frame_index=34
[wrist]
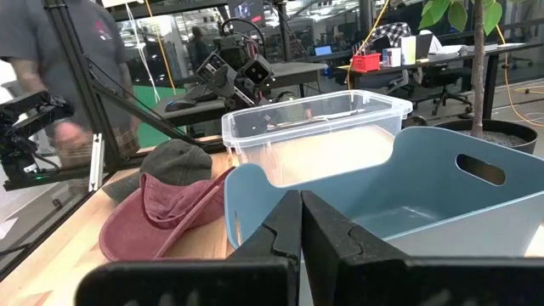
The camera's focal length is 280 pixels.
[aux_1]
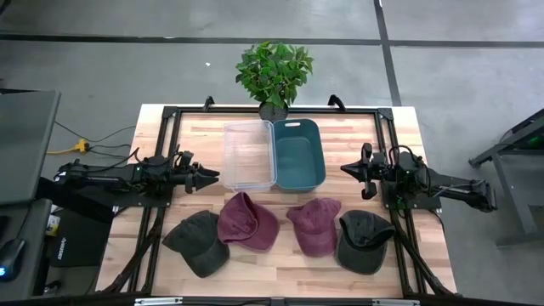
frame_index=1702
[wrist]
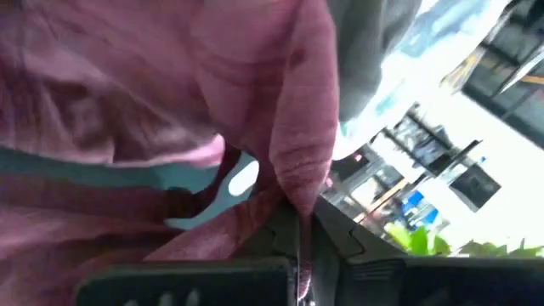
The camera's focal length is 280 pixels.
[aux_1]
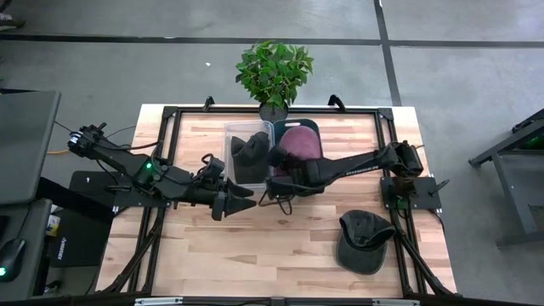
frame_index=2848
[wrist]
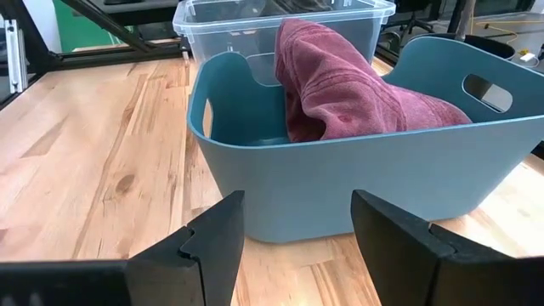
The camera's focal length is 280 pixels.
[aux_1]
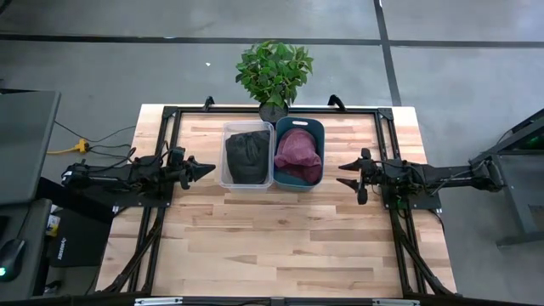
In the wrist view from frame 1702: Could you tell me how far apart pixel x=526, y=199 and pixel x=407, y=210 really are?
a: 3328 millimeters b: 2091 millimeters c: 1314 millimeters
c: 1314 millimeters
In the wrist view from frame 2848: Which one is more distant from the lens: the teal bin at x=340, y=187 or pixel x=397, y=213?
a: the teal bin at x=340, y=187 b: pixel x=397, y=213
a: the teal bin at x=340, y=187
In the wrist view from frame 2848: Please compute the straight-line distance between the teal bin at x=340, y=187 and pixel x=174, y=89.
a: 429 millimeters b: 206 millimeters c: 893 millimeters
a: 429 millimeters
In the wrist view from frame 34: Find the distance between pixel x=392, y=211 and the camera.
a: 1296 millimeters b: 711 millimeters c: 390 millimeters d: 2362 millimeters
c: 390 millimeters
